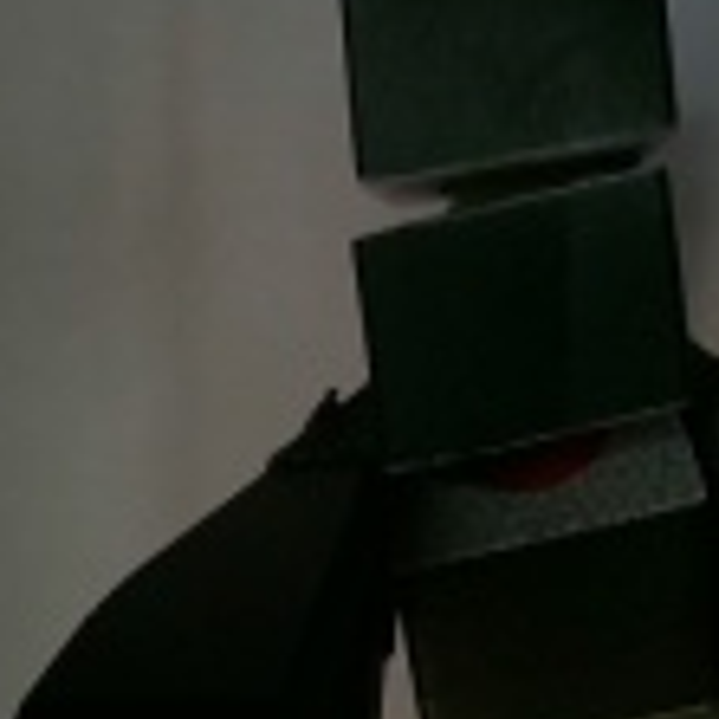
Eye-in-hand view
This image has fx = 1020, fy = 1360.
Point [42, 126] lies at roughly 0.22 m from the camera.
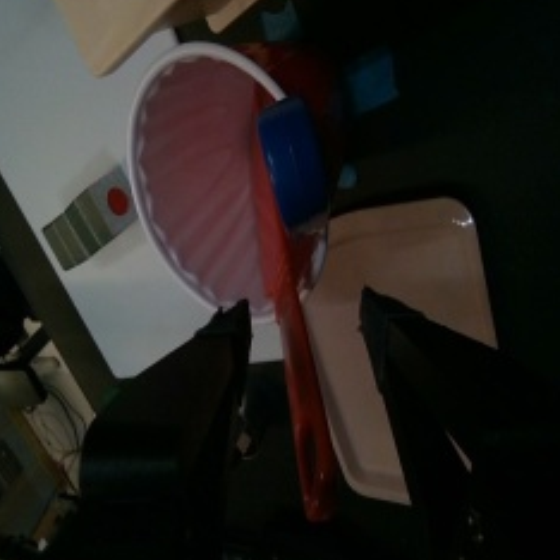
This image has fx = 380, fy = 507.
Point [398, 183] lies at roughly 0.24 m from the camera.
